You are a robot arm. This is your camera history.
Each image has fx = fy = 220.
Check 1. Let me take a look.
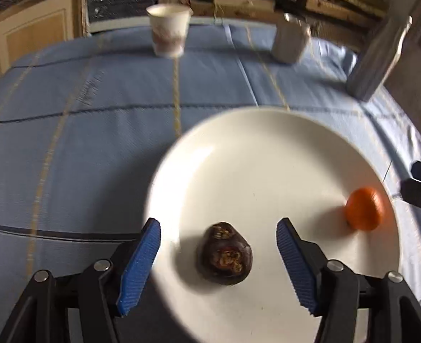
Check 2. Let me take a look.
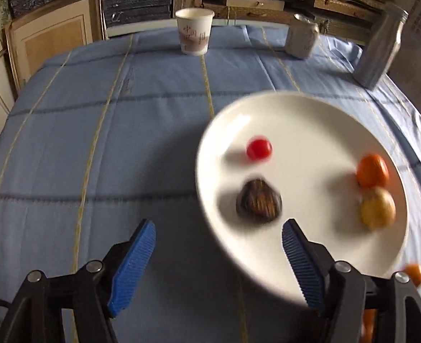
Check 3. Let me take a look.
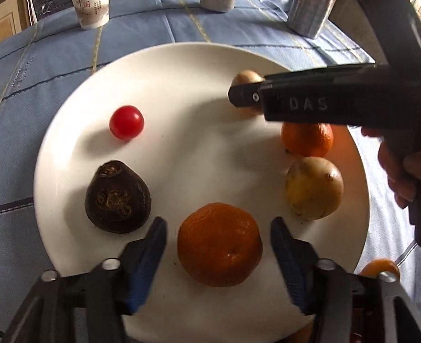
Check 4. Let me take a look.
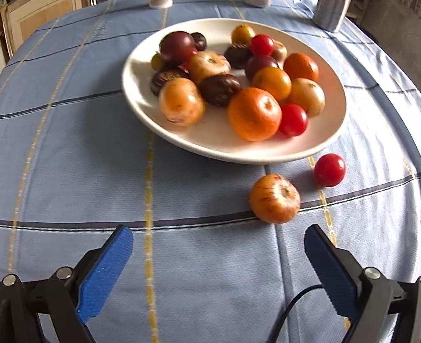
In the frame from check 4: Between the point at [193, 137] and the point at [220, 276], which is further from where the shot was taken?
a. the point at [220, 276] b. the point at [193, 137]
b
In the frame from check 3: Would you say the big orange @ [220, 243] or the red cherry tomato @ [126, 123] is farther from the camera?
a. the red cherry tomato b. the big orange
a
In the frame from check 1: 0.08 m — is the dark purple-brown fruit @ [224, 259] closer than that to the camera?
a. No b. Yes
a
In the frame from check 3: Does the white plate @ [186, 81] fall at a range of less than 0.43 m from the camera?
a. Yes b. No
a
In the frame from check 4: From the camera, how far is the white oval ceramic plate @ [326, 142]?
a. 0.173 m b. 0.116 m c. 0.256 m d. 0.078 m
a
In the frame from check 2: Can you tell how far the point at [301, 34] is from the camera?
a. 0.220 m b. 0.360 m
b
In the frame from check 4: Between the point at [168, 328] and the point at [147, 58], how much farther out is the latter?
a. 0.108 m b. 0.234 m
a
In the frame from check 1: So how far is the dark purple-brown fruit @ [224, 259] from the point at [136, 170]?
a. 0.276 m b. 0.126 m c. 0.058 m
b
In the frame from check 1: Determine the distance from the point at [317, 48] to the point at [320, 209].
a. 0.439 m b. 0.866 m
a
